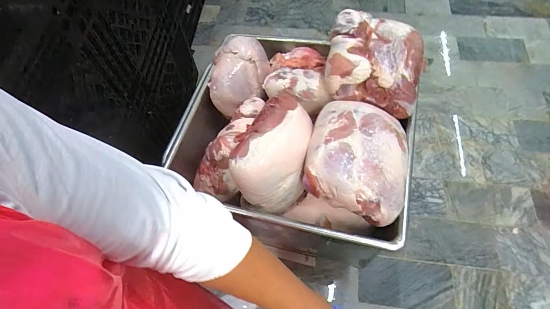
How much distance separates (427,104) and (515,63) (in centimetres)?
55.0

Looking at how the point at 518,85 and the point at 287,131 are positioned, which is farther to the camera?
the point at 518,85

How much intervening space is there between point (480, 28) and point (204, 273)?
6.524 feet

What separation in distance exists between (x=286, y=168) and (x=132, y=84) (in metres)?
0.74

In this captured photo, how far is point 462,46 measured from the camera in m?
1.66

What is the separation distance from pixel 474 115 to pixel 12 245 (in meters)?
1.78

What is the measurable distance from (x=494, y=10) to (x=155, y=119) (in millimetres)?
1906

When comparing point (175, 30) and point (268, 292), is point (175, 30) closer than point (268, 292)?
No

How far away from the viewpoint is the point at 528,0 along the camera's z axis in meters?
1.66

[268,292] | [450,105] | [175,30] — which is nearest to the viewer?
[268,292]

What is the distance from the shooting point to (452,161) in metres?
1.44

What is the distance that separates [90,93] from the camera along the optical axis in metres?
0.94

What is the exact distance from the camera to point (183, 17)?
73.79 inches

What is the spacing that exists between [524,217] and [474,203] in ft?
0.63

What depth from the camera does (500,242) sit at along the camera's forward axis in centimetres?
126.6

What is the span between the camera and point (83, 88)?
91.6cm

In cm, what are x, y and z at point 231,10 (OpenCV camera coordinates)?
(-28.2, -93.8, 194.0)

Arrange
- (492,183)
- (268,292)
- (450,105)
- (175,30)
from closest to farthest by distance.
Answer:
(268,292) → (492,183) → (450,105) → (175,30)

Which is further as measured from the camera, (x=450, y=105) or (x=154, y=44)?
(x=450, y=105)

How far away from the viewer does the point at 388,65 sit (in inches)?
30.02

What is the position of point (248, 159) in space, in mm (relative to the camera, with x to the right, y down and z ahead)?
(-65, 11, 729)

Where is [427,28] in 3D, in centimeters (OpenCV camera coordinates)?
(86.6, -71.7, 168.9)

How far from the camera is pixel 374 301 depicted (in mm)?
1239
